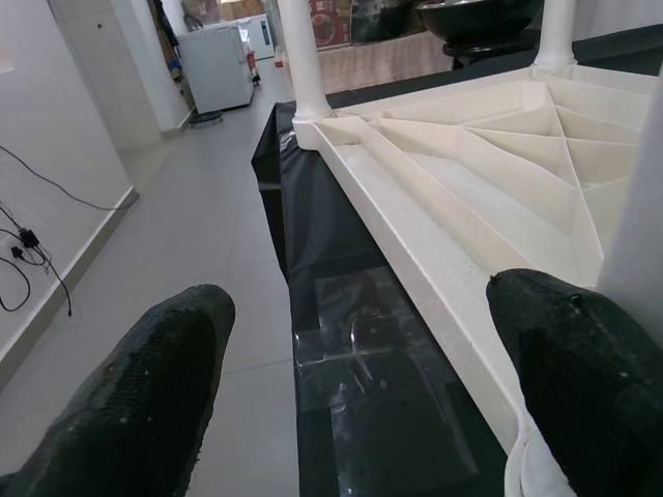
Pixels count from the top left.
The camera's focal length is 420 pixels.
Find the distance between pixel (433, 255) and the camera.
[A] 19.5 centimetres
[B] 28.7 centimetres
B
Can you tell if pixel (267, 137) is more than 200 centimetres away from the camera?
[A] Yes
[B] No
B
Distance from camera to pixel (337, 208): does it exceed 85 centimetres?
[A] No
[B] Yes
A
